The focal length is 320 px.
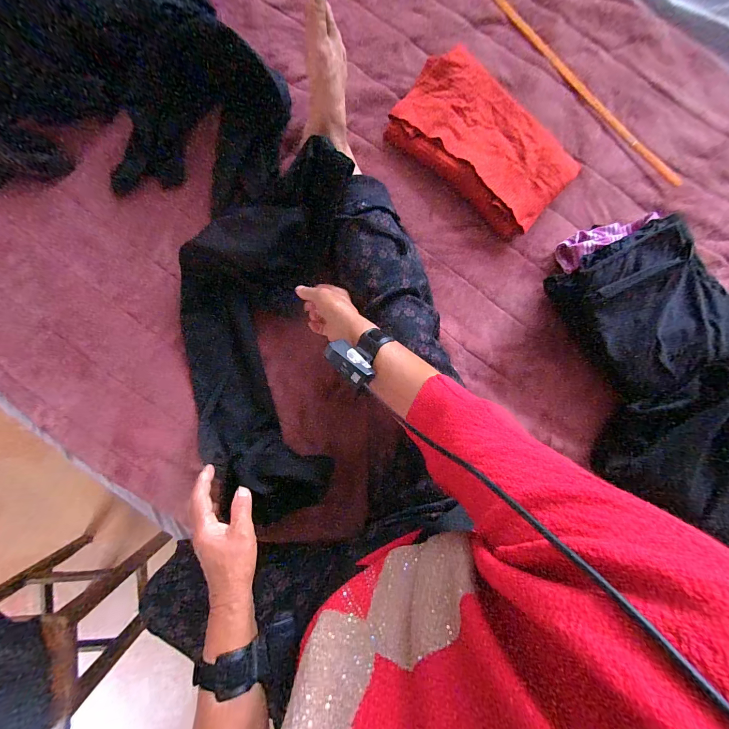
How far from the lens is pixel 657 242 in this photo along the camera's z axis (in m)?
0.49

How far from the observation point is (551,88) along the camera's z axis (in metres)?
0.59

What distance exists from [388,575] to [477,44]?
87.7 centimetres

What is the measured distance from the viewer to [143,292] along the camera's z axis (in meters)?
0.56

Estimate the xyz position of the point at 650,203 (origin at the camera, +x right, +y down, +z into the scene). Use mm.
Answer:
(529, -297, 601)

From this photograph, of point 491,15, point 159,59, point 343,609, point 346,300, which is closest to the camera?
point 343,609

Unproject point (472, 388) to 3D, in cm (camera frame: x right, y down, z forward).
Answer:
(19.3, 4.2, 57.8)

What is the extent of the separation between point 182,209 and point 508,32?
0.68 m

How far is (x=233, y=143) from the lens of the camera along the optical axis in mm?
560

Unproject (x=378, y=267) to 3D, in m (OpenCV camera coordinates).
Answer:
(0.021, -0.148, 0.493)

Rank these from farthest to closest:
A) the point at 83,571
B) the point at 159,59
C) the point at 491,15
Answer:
the point at 83,571 > the point at 491,15 > the point at 159,59

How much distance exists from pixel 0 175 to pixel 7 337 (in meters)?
0.31

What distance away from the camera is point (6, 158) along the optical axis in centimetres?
58.8

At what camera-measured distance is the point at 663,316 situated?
1.633 feet

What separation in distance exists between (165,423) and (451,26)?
89.0 centimetres

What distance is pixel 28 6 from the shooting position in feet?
1.67

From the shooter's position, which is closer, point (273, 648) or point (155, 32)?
point (273, 648)

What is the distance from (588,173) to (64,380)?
3.264 feet

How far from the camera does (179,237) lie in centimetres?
56.7

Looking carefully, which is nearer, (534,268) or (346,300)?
(346,300)

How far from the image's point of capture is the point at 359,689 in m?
0.26

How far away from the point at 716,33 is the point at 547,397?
73.5cm

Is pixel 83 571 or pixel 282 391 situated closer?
pixel 282 391
